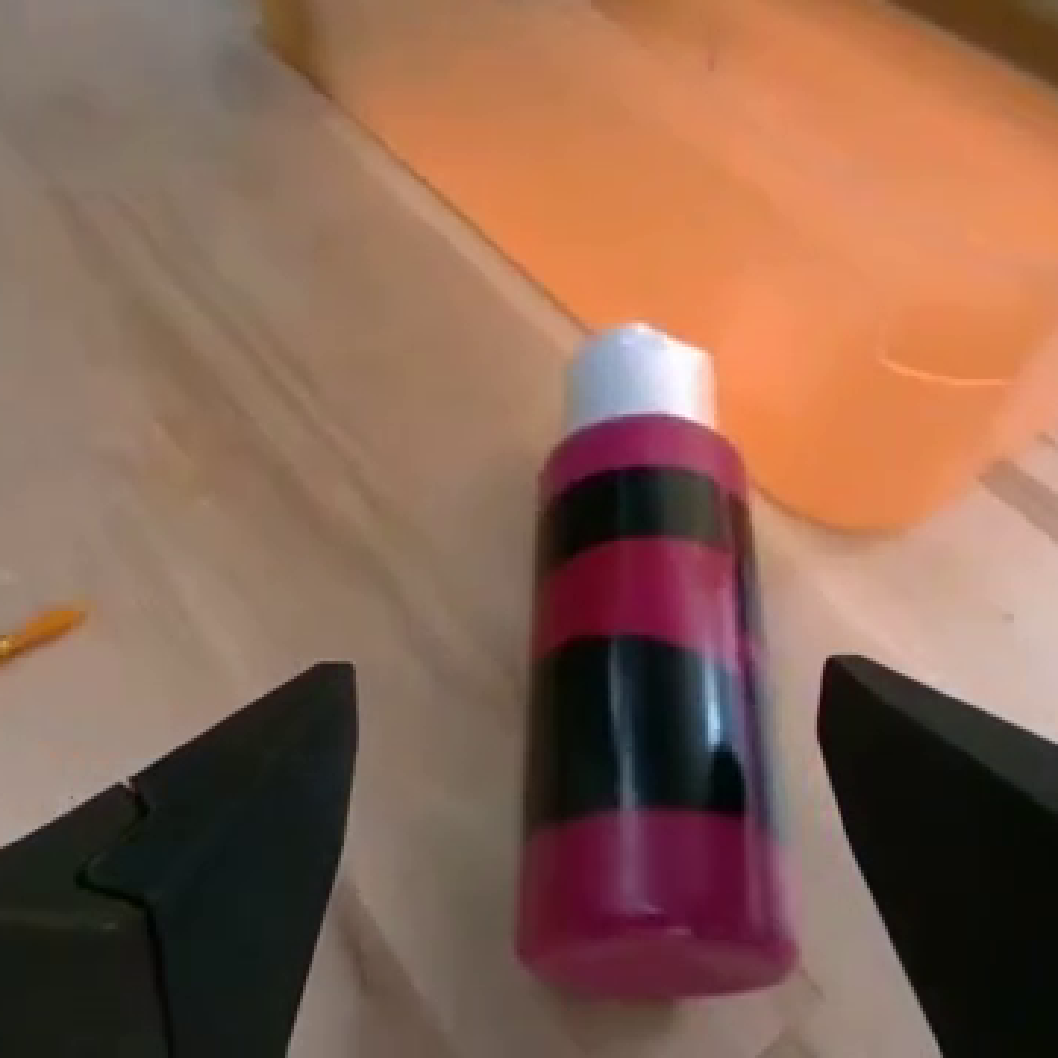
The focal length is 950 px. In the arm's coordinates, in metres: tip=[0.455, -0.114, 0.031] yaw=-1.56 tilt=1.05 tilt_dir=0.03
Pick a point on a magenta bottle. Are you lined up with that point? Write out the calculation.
Magenta bottle: at (650, 915)
Where the gripper would land if lowered straight down: (607, 703)
Error right in the image: about 0.004 m
Error up in the image: about -0.023 m
Image right, in the arm's axes = (cos(yaw), sin(yaw)) = (cos(-1.56), sin(-1.56)) = (0.011, -1.000)
Image up, in the arm's axes = (-sin(yaw), cos(yaw)) = (1.000, 0.011)
Move = error right * image right + error up * image up = 0.004 * (0.011, -1.000) + (-0.023) * (1.000, 0.011) = (-0.023, -0.004) m
New position = tip + move = (0.455, -0.114) + (-0.023, -0.004) = (0.432, -0.118) m
Distance to move = sqrt((-0.023)^2 + (-0.004)^2) = 0.023 m
Lined up (within 0.02 m)? 0.023 >= 0.02, so no
